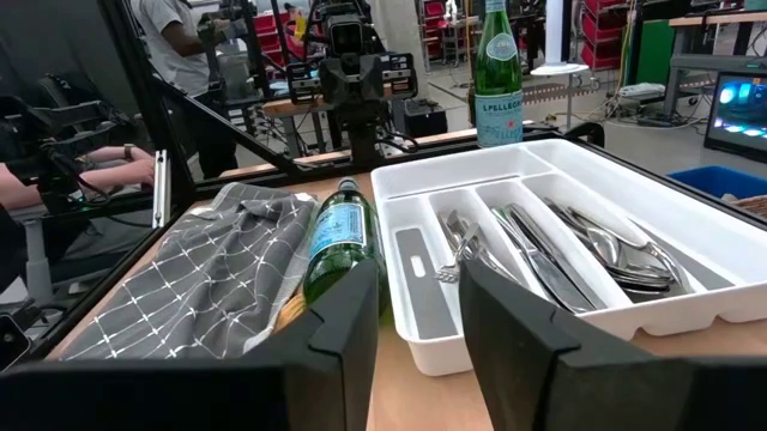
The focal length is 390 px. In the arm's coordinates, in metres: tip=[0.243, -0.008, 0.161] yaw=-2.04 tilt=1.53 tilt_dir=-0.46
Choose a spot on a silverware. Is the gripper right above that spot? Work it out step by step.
Silverware: pixel (563, 259)
Where the gripper would land: below the picture
Offset right in the picture: about 0.141 m
Offset up in the picture: about 0.234 m
Picture right, in the arm's axes = (cos(yaw), sin(yaw)) = (cos(-2.04), sin(-2.04)) = (-0.452, -0.892)
Picture up, in the arm's axes = (-sin(yaw), cos(yaw)) = (0.892, -0.452)
Move = offset right * picture right + offset up * picture up = 0.141 * (-0.452, -0.892) + 0.234 * (0.892, -0.452) = (0.145, -0.232) m
Goal = tip + move = (0.243, -0.008) + (0.145, -0.232) = (0.388, -0.240) m
Length of the move = sqrt(0.145^2 + (-0.232)^2) = 0.274 m
Lined up (within 0.02 m)? 0.274 >= 0.02, so no
